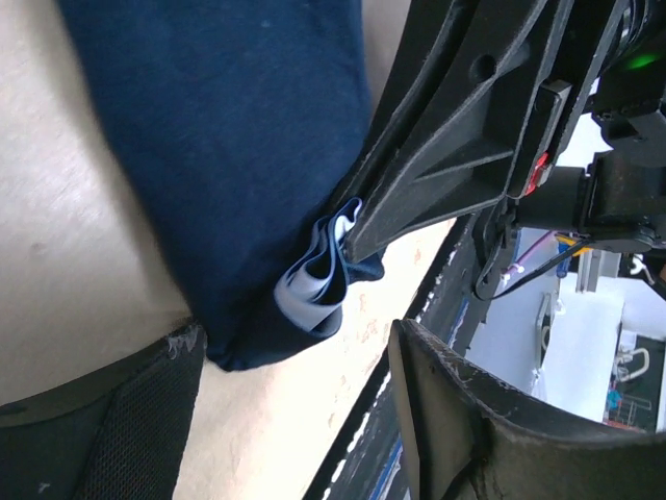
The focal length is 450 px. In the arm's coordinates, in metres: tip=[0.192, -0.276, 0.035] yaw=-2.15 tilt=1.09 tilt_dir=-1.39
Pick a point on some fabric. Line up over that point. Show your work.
Fabric: at (226, 80)
Spot straight below the gripper: (305, 330)
Offset right in the picture ≈ -0.016 m
Offset up in the picture ≈ 0.078 m
Picture right, in the arm's axes = (cos(yaw), sin(yaw)) = (cos(-2.15), sin(-2.15)) = (-0.547, -0.837)
Picture up, in the arm's axes = (-sin(yaw), cos(yaw)) = (0.837, -0.547)
Move = offset right × picture right + offset up × picture up = -0.016 × (-0.547, -0.837) + 0.078 × (0.837, -0.547) = (0.074, -0.029) m
Target = tip + move = (0.192, -0.276) + (0.074, -0.029) = (0.266, -0.305) m
Length of the move = √(0.074² + (-0.029)²) = 0.079 m
Lined up to begin with (within 0.02 m)? 0.079 ≥ 0.02, so no
